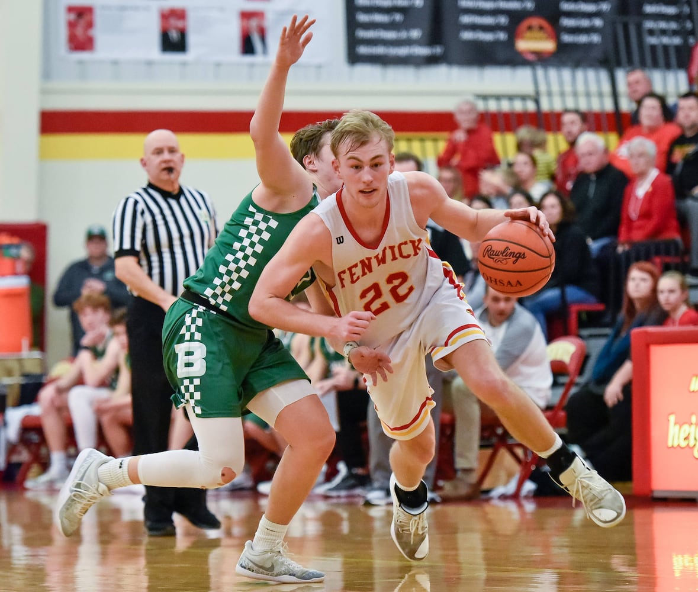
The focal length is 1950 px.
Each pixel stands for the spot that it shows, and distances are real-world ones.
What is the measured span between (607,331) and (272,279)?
34.3 ft

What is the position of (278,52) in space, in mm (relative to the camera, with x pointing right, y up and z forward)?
(-245, 847, 6787)

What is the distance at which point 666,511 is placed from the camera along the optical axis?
10.9m

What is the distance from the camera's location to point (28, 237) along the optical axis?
2360 centimetres

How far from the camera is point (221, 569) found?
26.0ft

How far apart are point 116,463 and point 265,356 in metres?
0.76

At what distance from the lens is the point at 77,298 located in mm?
22637

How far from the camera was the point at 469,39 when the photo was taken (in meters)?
25.7

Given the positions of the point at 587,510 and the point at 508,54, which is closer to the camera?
the point at 587,510

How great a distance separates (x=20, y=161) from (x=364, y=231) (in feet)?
58.0

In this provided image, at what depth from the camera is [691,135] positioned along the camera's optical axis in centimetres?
1801

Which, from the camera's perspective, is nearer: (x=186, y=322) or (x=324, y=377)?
(x=186, y=322)

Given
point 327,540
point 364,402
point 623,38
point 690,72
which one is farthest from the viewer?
point 623,38

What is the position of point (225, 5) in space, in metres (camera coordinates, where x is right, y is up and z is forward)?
(-1.58, 3.73, 25.01)

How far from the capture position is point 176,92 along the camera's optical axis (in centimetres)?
2518

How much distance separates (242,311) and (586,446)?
710cm

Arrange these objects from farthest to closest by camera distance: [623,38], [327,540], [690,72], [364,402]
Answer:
[623,38] > [690,72] > [364,402] > [327,540]

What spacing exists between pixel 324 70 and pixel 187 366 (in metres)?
18.5

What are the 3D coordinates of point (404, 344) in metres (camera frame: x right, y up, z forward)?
(0.21, -0.18, 7.40)

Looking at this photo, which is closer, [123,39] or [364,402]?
[364,402]

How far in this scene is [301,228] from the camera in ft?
22.7

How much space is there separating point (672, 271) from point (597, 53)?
12433mm

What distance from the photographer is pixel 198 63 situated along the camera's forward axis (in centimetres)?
2521
